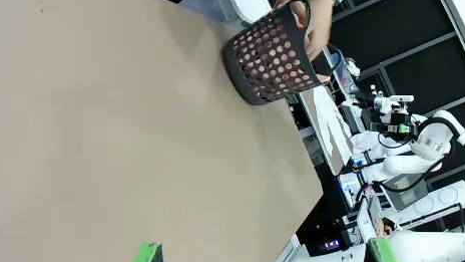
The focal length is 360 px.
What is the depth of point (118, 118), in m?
0.459
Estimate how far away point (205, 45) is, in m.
0.818
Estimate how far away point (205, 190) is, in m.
0.590
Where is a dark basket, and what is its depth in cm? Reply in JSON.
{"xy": [269, 66], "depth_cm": 85.2}
